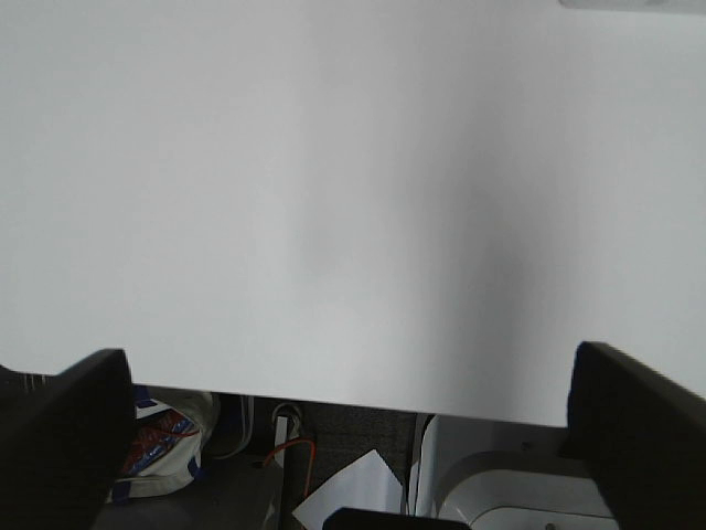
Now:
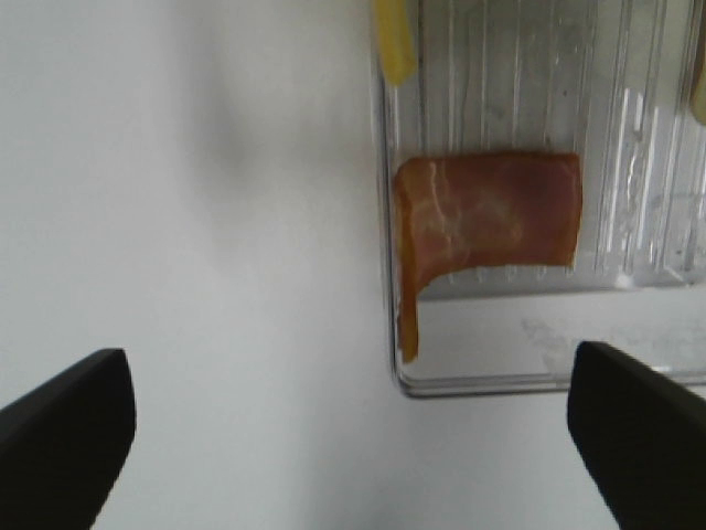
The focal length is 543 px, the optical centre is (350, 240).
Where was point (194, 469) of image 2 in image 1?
[388, 149]
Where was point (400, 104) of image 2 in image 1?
out of view
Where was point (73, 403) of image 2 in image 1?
on the gripper
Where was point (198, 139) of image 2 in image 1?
out of view
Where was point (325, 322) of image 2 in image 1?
[505, 37]
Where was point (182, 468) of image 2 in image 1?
[379, 147]
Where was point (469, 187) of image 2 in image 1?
out of view
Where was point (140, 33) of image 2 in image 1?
out of view
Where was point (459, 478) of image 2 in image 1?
[584, 180]
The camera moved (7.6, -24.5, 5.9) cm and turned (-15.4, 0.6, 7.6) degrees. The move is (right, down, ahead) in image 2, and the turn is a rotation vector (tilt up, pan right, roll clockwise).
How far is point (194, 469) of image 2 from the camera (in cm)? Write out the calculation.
In image 1: (388, 149)
Lens distortion: small
With the camera's turn undone = (388, 149) rotated by (15.4, -0.6, -7.6) degrees = (362, -16)
Disparity in y = -16 − 469 = -485 px
Pixels from centre = -16 − 240 = -256 px
Depth = (focal length × move down − pixels from centre × move ahead) / disparity = (543 × (-24.5) − (-256) × 5.9) / (-485) = (-13303.5 − (-1510.4)) / (-485) = -11793.1 / (-485) = 24.3 cm
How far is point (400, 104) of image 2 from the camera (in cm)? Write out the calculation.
In image 1: out of view, so can't triangulate
Depth by eye ≈ 19.0 cm
